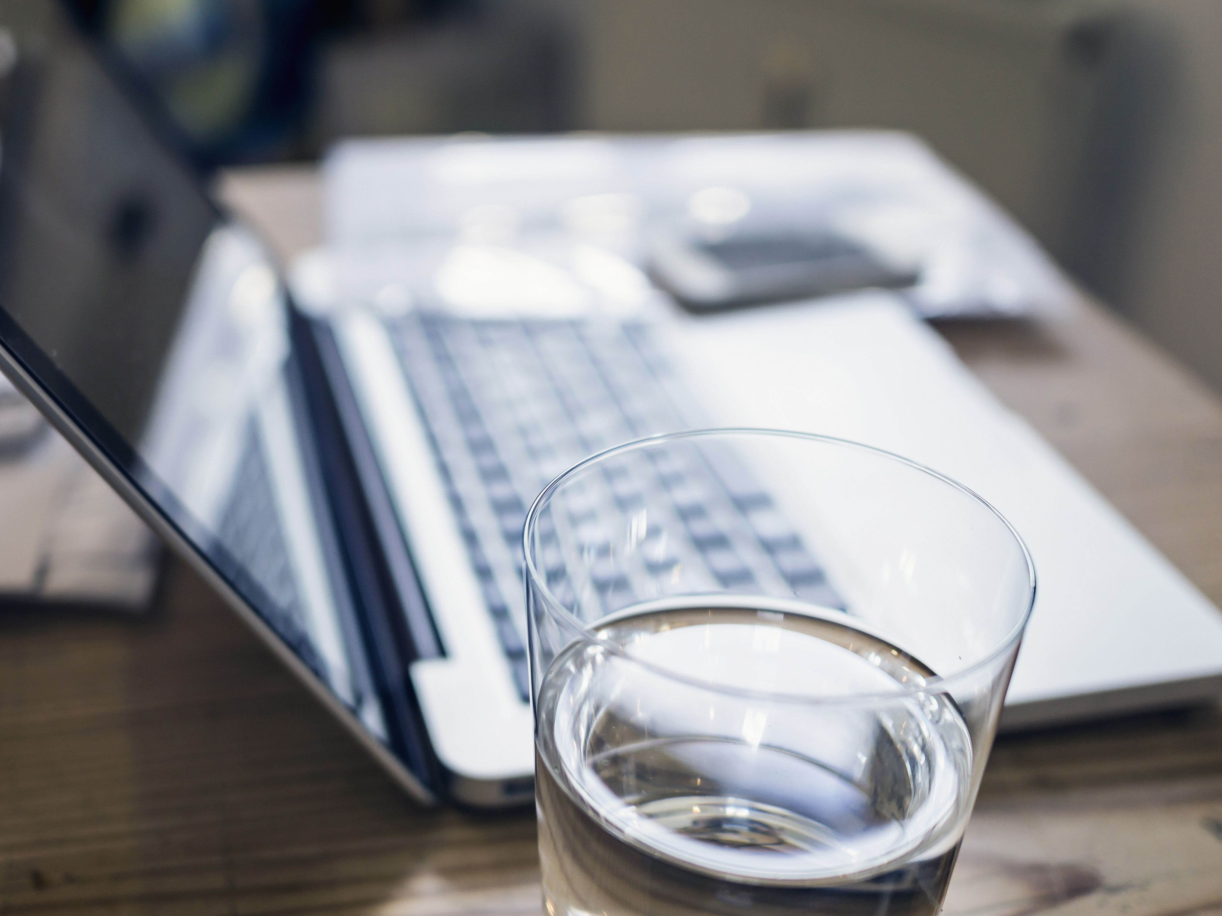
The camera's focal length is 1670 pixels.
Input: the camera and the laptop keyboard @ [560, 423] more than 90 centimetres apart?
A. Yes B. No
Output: B. No
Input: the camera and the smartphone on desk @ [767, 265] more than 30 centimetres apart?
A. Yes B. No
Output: A. Yes
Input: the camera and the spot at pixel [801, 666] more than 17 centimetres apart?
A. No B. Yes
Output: B. Yes
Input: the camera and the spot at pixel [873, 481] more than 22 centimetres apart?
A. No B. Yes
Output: B. Yes
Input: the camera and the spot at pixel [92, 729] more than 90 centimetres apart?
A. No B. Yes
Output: A. No
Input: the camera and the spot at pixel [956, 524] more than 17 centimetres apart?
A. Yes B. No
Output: A. Yes
